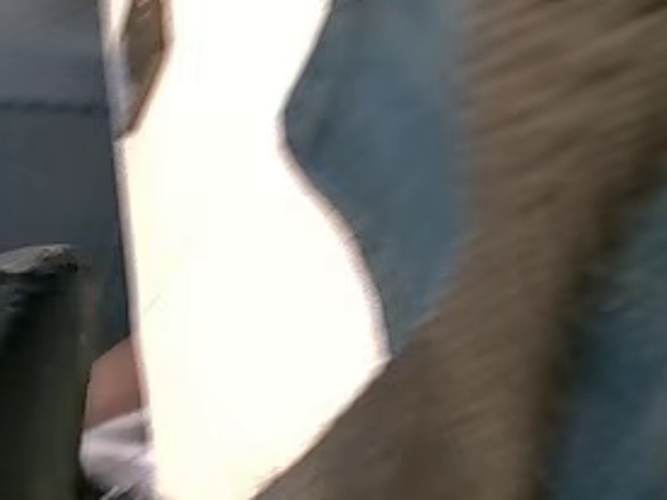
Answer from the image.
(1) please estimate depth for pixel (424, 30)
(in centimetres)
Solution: Around 30.4 centimetres
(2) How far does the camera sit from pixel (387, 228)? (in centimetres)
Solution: Around 32.4 centimetres
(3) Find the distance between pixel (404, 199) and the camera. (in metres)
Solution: Around 0.314 metres
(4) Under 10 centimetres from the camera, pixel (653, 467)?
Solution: No
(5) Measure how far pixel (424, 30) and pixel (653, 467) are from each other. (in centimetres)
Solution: Around 16.8 centimetres
